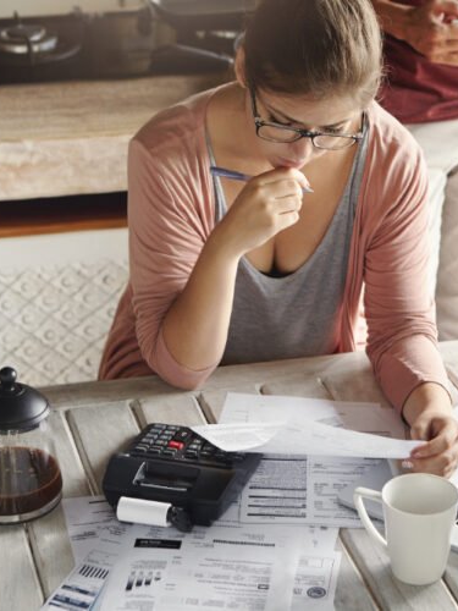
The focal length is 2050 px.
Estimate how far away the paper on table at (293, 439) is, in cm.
223.2
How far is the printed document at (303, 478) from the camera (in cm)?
231.7
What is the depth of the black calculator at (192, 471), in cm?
226.3
